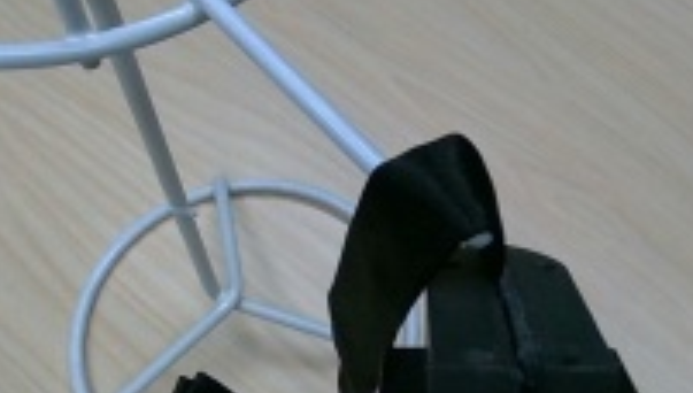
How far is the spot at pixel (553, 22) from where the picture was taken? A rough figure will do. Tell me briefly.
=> 39 centimetres, roughly.
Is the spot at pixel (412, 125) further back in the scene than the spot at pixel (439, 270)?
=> Yes
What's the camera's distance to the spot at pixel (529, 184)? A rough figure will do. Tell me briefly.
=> 34 centimetres or so.
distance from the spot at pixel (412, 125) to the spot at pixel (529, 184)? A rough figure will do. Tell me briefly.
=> The distance is about 6 centimetres.
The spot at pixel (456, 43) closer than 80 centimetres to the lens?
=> Yes
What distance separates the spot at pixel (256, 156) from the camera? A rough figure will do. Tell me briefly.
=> Depth: 35 centimetres.
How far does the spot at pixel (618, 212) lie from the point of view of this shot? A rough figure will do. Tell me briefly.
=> Its depth is about 33 centimetres.
